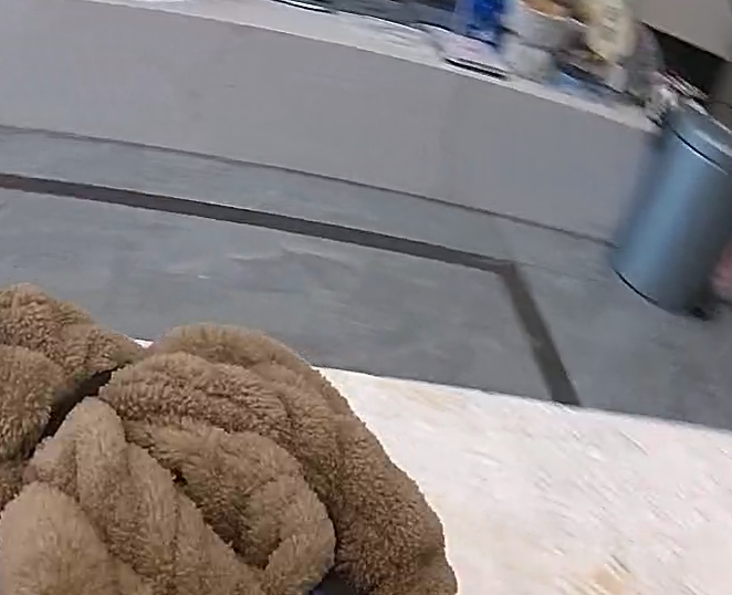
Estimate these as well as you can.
- pixel <723, 79> depth from viewpoint (meters): 2.09
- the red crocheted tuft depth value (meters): no red crocheted tuft in this image
- can see the grey bin: YES
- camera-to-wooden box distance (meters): not in the image
- pixel <111, 31> depth value (meters): 1.55
